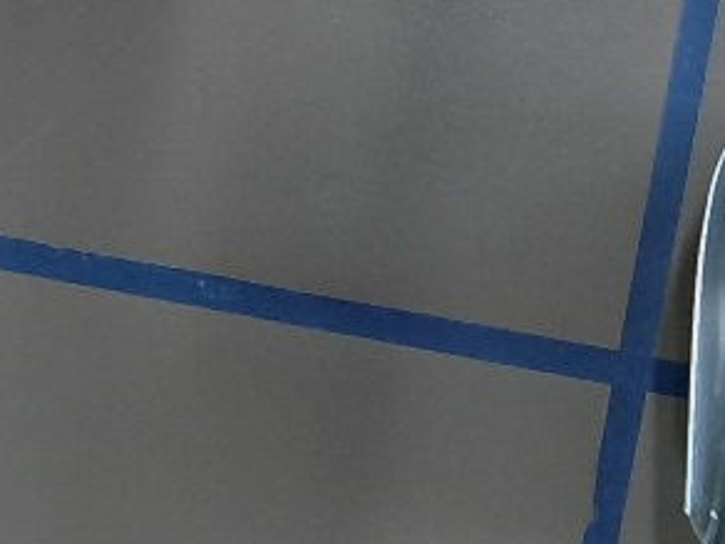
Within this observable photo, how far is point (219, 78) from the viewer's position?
0.343m

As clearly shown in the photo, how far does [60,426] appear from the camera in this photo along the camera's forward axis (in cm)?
33.2

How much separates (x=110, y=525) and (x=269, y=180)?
110mm

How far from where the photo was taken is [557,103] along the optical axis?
1.106 feet

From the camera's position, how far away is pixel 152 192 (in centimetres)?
33.9

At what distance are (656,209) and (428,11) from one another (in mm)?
88

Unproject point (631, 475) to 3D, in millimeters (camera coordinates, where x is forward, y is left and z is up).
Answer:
(322, -77, -58)

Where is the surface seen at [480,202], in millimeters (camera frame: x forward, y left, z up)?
(334, -34, 20)

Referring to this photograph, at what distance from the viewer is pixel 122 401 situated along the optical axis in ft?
1.089

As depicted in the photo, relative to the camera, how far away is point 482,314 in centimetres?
33.0

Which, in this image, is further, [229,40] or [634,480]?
[229,40]

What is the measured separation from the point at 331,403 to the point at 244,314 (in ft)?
0.119

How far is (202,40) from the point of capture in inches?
13.57

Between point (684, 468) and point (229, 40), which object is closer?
point (684, 468)

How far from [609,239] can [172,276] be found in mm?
127

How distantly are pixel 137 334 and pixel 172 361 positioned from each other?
0.043 feet

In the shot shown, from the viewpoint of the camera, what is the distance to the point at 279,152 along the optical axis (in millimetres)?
339

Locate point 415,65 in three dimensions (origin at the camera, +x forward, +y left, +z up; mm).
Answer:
(341, -16, 60)

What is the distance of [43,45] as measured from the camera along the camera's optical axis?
347 millimetres
